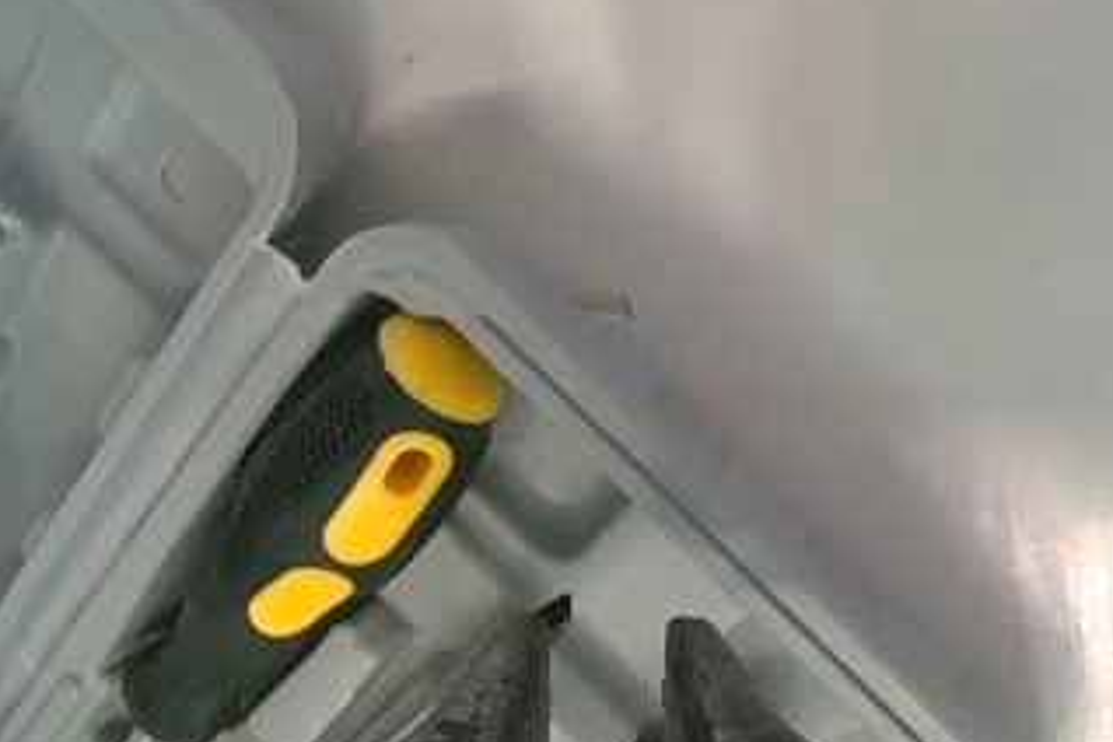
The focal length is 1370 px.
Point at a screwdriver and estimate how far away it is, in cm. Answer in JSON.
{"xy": [365, 456], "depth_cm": 17.3}
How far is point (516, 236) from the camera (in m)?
0.180
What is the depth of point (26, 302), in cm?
20.9
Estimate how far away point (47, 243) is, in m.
0.206
